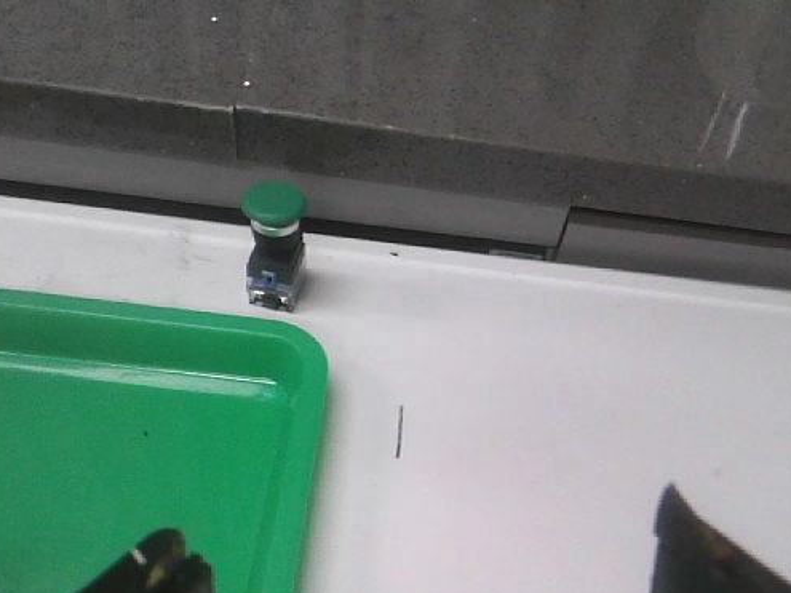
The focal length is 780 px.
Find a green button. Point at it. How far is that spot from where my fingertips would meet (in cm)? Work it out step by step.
Where the fingertips would meet: pixel (430, 581), depth ≈ 11.7 cm
Green button: pixel (275, 203), depth ≈ 46.5 cm
Ahead = object depth - fingertip depth = 46.5 - 11.7 = 34.8 cm
Right of the fingertips ≈ -8.3 cm
Down from the fingertips ≈ -12.7 cm
Straight-line distance = √(ahead² + right² + down²) = √(34.8² + (-8.3)² + (-12.7)²) = 38.0 cm
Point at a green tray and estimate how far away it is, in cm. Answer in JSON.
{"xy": [75, 424], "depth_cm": 43.3}
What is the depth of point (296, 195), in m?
0.472
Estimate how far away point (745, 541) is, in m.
0.441
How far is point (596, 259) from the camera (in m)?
0.590
